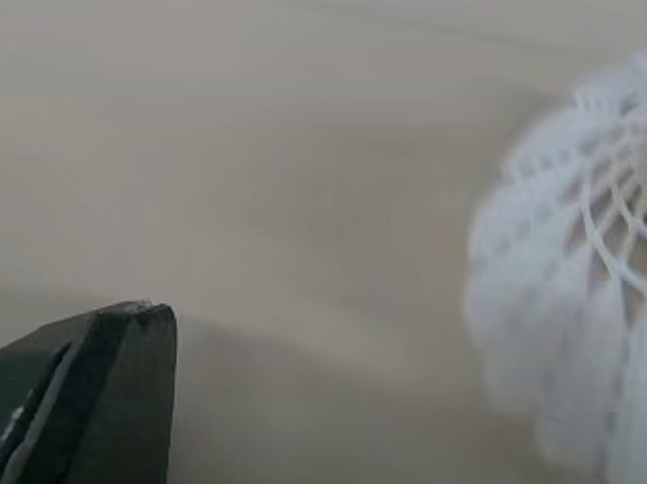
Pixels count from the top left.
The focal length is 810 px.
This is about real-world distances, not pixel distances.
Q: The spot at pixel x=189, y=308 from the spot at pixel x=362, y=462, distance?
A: Roughly 3.3 centimetres.
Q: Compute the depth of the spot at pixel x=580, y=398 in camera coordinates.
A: Close to 10.9 centimetres.
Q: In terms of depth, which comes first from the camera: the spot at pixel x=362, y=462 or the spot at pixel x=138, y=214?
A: That would be the spot at pixel x=362, y=462.
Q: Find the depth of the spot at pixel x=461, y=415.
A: It's 10.8 centimetres away.
